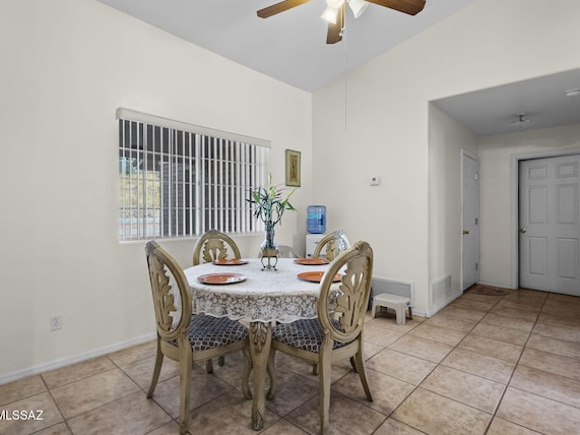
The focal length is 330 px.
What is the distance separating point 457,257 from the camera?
450 centimetres

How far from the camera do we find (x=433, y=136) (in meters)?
3.78

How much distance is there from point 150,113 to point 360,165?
8.12 ft

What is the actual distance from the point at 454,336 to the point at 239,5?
354 centimetres

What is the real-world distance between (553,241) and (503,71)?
283 cm

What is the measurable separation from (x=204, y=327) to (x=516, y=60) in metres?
3.53

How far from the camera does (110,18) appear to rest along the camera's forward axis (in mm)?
2670

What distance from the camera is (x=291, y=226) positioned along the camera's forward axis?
4397 mm

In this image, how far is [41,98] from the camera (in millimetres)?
2346

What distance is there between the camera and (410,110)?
12.3 ft

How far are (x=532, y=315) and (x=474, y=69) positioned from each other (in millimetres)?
2709

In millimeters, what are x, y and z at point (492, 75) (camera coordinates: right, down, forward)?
(1932, -1357, 3263)

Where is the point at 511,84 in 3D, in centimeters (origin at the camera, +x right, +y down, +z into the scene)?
(208, -125, 321)

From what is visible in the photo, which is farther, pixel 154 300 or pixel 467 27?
pixel 467 27

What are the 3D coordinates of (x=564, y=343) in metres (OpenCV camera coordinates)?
(2.40, 1.10, 3.01)

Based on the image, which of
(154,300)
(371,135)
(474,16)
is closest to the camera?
(154,300)

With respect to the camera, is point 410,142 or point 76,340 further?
point 410,142

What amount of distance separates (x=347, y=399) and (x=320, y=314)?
29.3 inches

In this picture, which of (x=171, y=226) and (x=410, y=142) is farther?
(x=410, y=142)

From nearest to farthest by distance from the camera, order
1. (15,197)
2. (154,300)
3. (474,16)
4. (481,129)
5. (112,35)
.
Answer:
1. (154,300)
2. (15,197)
3. (112,35)
4. (474,16)
5. (481,129)

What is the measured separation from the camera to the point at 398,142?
12.7 ft

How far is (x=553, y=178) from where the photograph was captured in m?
4.72

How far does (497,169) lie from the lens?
5.06 metres
